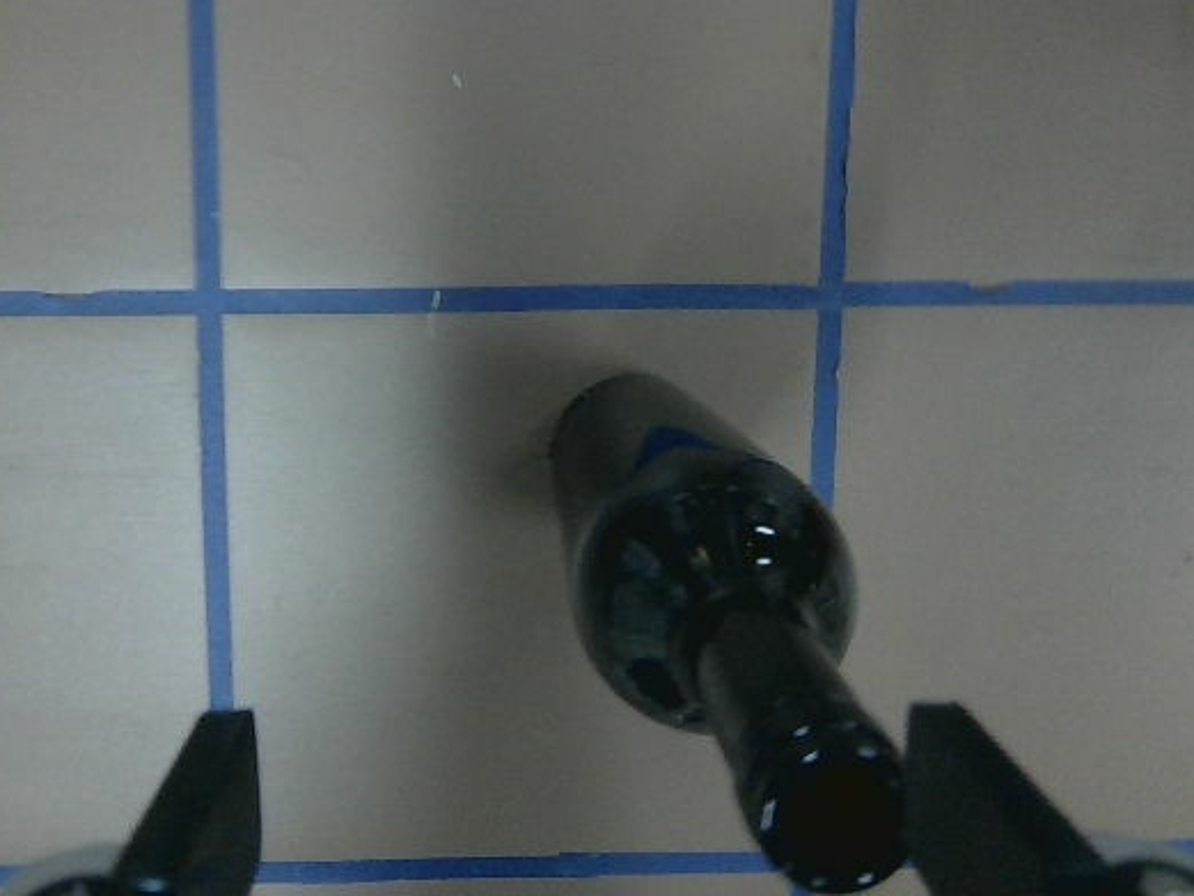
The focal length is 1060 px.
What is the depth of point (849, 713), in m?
0.209
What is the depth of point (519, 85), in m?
0.436
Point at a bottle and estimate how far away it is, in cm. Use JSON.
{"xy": [711, 592], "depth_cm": 26.3}
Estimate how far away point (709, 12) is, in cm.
43.5
